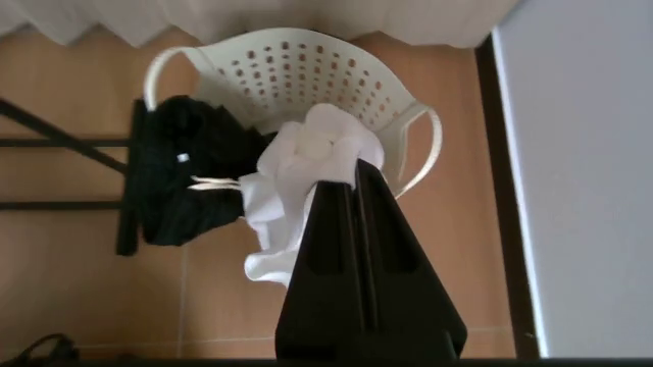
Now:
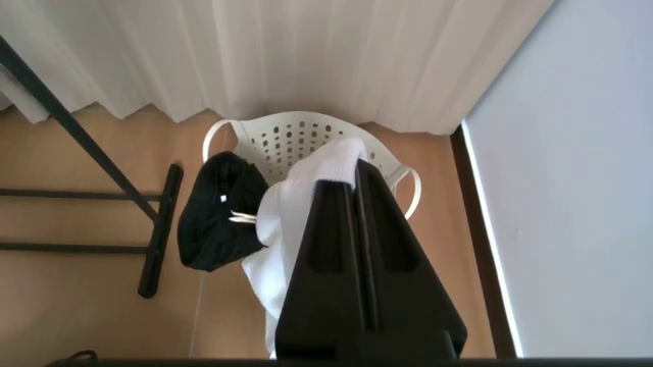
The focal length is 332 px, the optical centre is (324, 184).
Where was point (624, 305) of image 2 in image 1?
out of view
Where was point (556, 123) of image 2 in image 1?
[636, 34]
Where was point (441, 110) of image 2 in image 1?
[467, 16]
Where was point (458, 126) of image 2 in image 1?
[487, 38]
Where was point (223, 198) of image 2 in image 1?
[183, 157]
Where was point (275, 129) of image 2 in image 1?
[250, 55]
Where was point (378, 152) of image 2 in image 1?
[385, 81]
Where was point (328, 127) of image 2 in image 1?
[319, 49]
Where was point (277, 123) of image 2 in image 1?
[251, 47]
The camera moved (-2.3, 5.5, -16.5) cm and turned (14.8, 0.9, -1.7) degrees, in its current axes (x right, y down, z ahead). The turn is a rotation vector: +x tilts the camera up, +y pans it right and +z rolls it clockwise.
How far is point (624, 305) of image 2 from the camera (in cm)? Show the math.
Match in image 1: out of view, so can't triangulate
Depth ≈ 58.9 cm
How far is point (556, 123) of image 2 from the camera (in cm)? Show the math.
Match in image 1: (636, 34)
Lens distortion: small
With the camera's turn undone = (636, 34) rotated by (-14.8, -0.9, 1.7) degrees = (607, 138)
Parallax in x = 607 − 556 = 51 px
Pixels from centre = 607 − 324 = 283 px
Depth = (focal length × move right − pixels from centre × move ahead) / parallax = (332 × (-2.3) − 283 × (-16.5)) / 51 = (-763.6 − (-4669.5)) / 51 = 3905.9 / 51 = 76.6 cm
